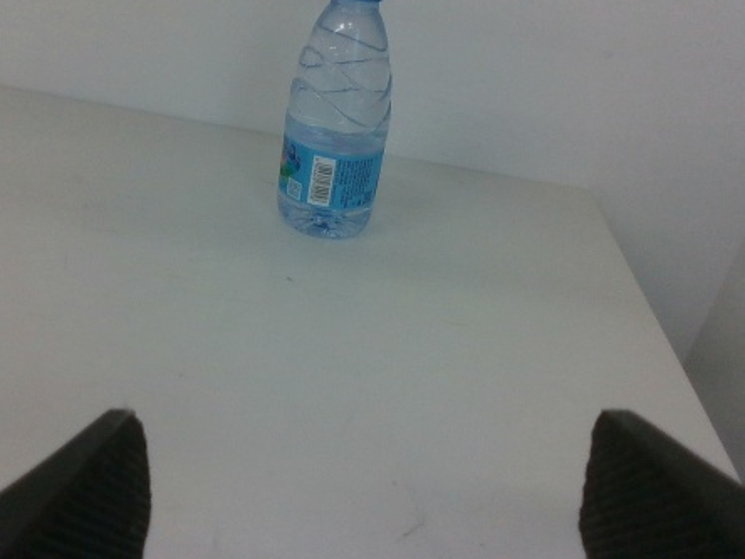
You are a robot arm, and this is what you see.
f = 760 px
Is the separation between the bottle and the tool tip below 30 in? Return a boolean.

true

